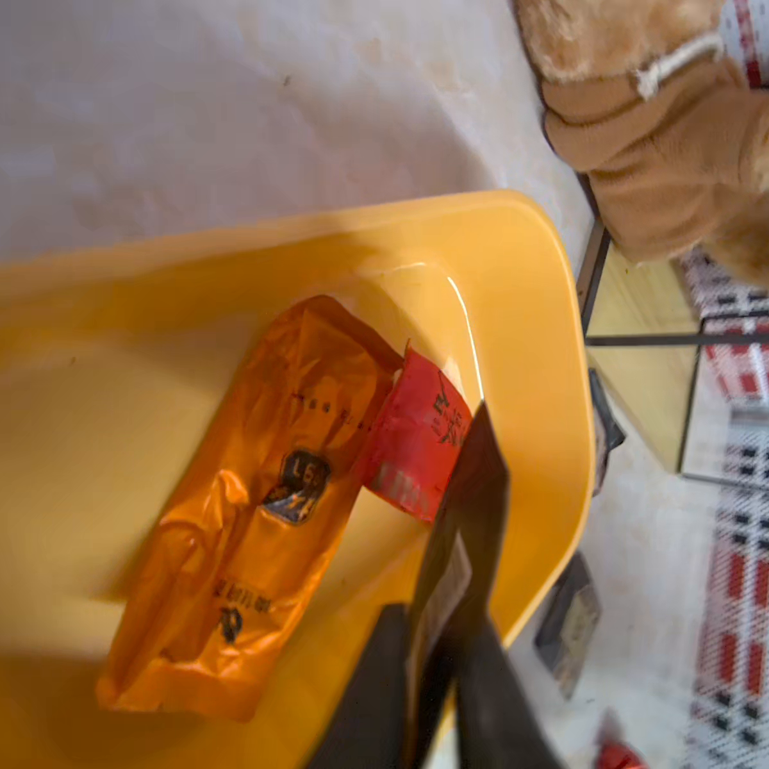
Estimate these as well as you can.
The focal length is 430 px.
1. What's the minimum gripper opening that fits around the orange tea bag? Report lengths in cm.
5.8 centimetres.
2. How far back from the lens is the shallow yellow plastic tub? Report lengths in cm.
11.8 centimetres.
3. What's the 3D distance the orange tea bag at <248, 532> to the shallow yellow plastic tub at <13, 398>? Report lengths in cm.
7.4 centimetres.
